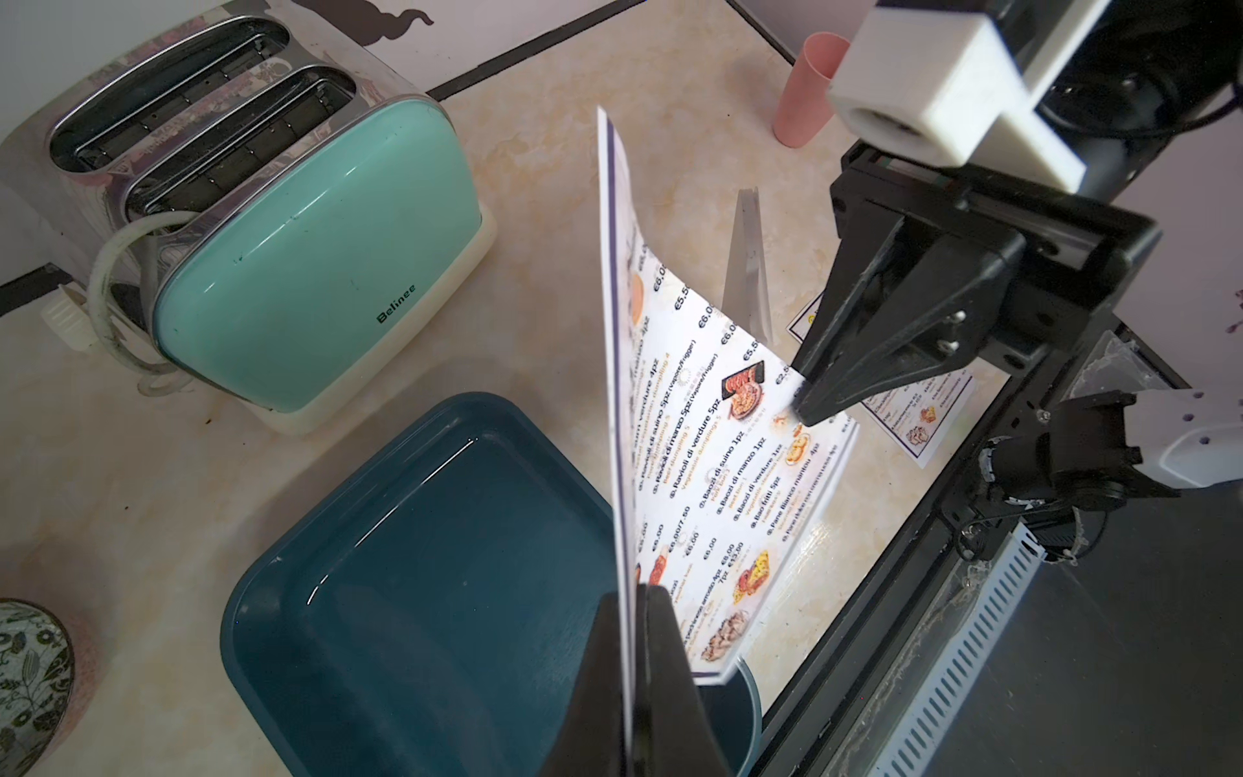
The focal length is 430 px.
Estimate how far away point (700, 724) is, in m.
0.06
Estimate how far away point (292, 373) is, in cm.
33.8
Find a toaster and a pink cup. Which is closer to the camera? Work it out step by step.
Toaster: at (248, 122), depth ~ 27.7 cm
Pink cup: at (805, 111), depth ~ 54.7 cm
Compare the depths: 27.7 < 54.7
Closer: toaster
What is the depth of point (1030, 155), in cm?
13.2
